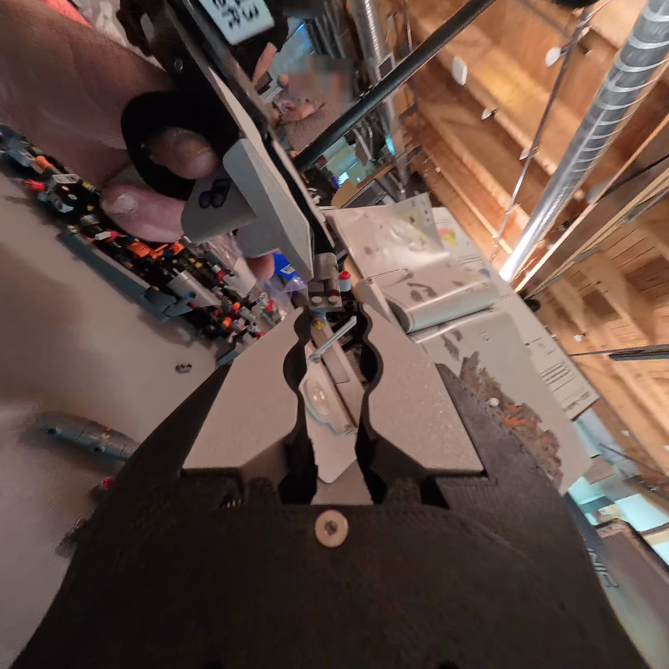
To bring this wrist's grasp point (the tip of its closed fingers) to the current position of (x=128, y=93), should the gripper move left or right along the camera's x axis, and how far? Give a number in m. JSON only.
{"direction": "left", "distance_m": 0.095}

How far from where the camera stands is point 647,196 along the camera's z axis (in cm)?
248.1

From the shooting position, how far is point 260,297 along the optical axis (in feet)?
1.198

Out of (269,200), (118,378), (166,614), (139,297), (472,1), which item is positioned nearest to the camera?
(166,614)

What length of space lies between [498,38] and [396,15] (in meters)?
2.260

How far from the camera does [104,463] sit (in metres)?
0.174

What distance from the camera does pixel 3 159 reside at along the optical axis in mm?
227

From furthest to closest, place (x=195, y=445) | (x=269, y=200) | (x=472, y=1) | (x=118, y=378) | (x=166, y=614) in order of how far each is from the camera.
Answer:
1. (x=472, y=1)
2. (x=118, y=378)
3. (x=269, y=200)
4. (x=195, y=445)
5. (x=166, y=614)

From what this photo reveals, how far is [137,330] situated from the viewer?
247 mm

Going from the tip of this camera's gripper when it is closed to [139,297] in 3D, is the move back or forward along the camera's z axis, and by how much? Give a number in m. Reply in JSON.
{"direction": "forward", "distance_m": 0.109}

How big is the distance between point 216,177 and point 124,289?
0.181 m

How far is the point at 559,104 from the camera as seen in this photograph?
9.917 ft

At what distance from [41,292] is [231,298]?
180 millimetres

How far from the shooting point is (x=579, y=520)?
450mm

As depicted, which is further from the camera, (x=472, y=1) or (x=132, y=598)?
(x=472, y=1)

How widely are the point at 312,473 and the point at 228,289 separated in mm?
250

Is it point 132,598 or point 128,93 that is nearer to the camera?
point 132,598

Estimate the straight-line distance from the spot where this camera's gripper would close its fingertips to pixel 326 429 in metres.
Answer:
0.324

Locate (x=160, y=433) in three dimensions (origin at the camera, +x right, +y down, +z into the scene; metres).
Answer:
(-0.044, 0.025, 0.070)

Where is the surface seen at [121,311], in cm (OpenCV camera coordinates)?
(-18.4, -2.0, 24.3)

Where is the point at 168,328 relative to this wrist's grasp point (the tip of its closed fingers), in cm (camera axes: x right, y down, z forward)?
(-16.5, 0.9, 12.6)

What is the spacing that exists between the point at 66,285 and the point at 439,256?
19.06 inches

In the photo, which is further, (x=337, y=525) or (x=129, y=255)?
(x=129, y=255)

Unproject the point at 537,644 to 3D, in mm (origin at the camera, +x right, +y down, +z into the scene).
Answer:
(28, 42, 38)

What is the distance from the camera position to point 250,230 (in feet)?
0.620

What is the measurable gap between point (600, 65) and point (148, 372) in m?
4.121

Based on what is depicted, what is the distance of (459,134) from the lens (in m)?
4.594
